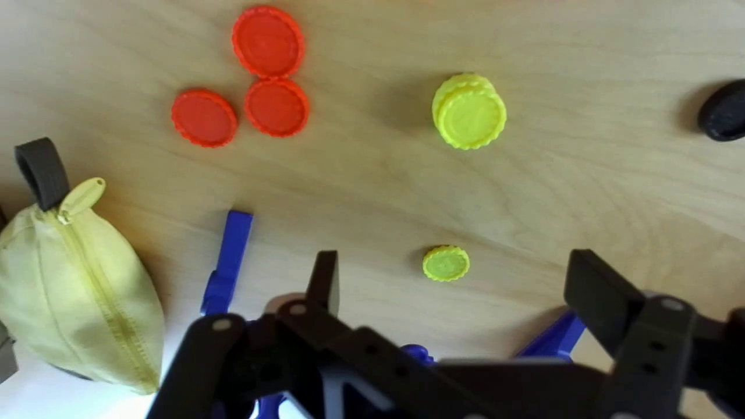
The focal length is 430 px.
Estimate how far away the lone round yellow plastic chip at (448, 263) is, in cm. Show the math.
Physical size ≈ 3.4 cm
Opposite edges: (421, 263), (469, 263)
Size in the image = 469 - 421 = 48 px
Distance = focal length · physical size / size in the image = 430 · 3.4 / 48 = 30.5 cm
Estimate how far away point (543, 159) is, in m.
0.242
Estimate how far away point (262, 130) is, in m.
0.224
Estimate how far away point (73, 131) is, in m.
0.232
